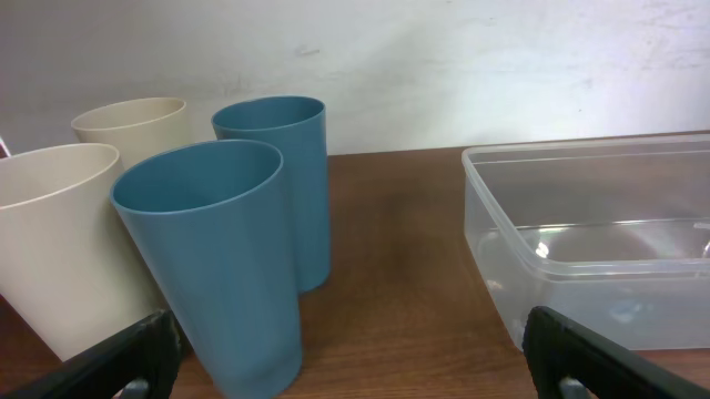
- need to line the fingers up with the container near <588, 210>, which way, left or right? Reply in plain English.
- Relative to the gripper, the container near <588, 210> is on the right.
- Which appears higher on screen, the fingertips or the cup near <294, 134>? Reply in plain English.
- In the camera image, the cup near <294, 134> appears higher than the fingertips.
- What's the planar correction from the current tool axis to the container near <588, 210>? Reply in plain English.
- In the gripper's own frame, pointing the fingers straight at the container near <588, 210> calls for a shift of 25.7 centimetres right and 11.2 centimetres down.
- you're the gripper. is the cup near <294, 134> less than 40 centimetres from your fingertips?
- yes
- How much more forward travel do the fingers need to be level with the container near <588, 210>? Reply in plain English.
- The gripper's remaining advance to be level with the container near <588, 210> is 28.0 centimetres.
